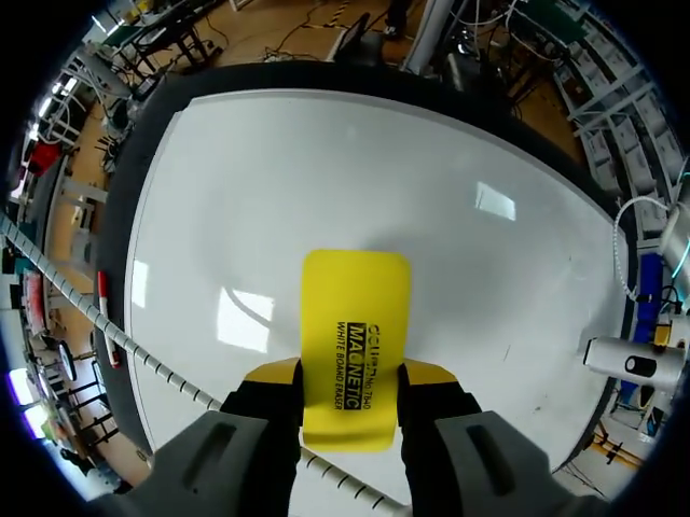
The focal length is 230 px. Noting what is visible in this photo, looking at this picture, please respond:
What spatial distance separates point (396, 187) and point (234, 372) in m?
0.227

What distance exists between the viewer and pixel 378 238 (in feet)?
0.617

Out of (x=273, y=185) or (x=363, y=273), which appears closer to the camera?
(x=363, y=273)

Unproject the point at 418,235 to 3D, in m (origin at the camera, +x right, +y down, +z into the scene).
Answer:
(0.059, -0.025, 0.189)

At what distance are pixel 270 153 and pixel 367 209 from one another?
108mm

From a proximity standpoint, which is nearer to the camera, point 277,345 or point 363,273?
point 363,273

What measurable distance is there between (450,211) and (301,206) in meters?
0.133

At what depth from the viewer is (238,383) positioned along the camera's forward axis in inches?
7.00

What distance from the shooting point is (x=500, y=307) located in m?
0.188

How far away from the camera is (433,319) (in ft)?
0.610

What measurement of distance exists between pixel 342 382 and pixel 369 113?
230mm

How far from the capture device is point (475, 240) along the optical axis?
190mm

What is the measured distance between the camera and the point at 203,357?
0.581 feet

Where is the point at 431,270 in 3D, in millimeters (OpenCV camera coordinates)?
(70, 6, 188)

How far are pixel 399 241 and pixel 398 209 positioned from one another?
28 millimetres

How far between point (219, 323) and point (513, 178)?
0.341m

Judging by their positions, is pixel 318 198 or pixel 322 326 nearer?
pixel 322 326

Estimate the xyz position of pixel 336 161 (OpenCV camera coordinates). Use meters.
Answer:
(-0.012, -0.093, 0.190)

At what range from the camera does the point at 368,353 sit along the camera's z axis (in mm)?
96

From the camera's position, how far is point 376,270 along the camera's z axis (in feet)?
0.324

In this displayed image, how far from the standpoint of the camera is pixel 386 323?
0.318ft
